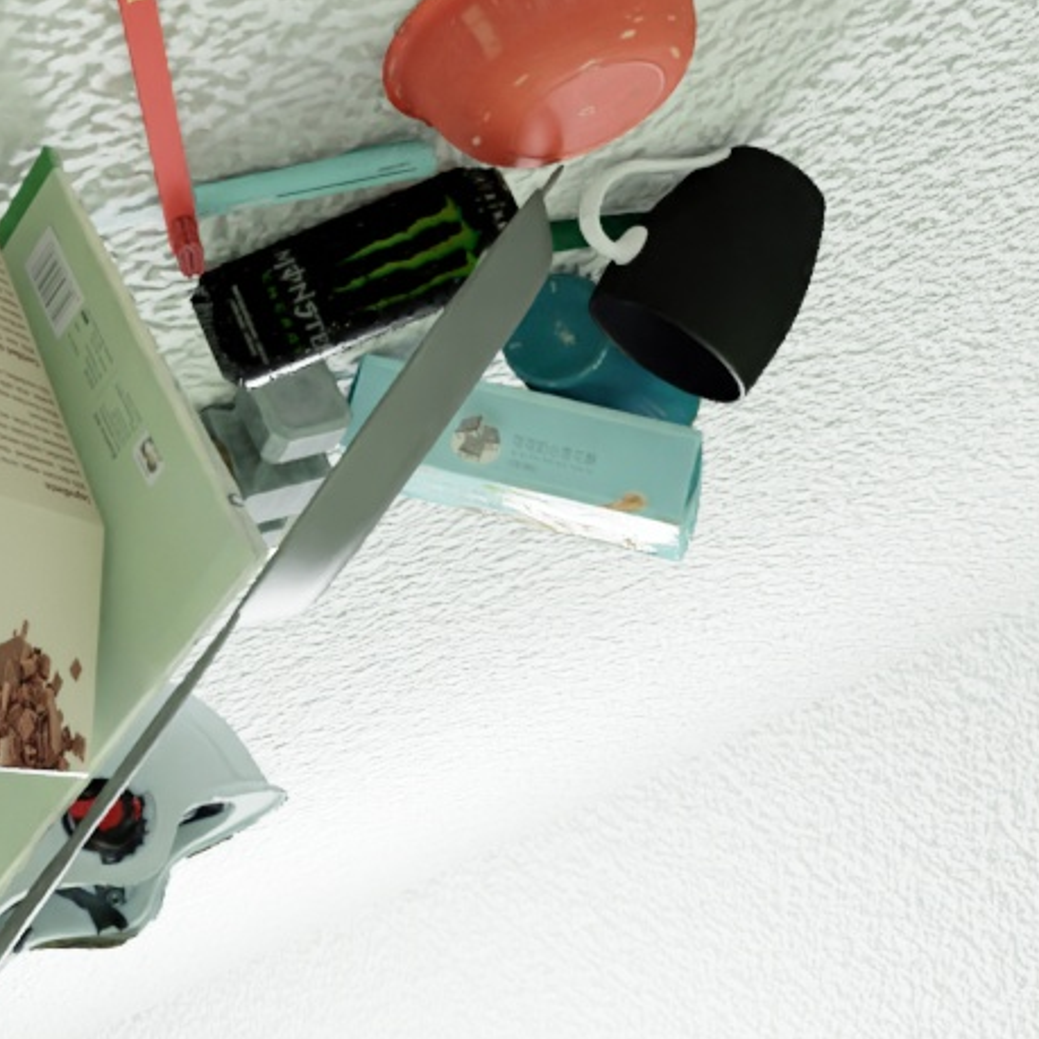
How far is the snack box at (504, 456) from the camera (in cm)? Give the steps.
Opposite edges: (348, 415), (699, 497)
Actual span: about 17.6 cm
Span in the image = sqrt((699 - 348)^2 + (497 - 415)^2) = 360 px
Focal length: about 2080 px
Distance = focal length * actual span / span in the image = 2080 * 17.6 / 360 = 101.7 cm
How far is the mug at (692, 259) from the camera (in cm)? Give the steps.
Opposite edges: (732, 147), (732, 402)
Actual span: about 11.6 cm
Span in the image = 402 - 147 = 255 px
Distance = focal length * actual span / span in the image = 2080 * 11.6 / 255 = 94.6 cm
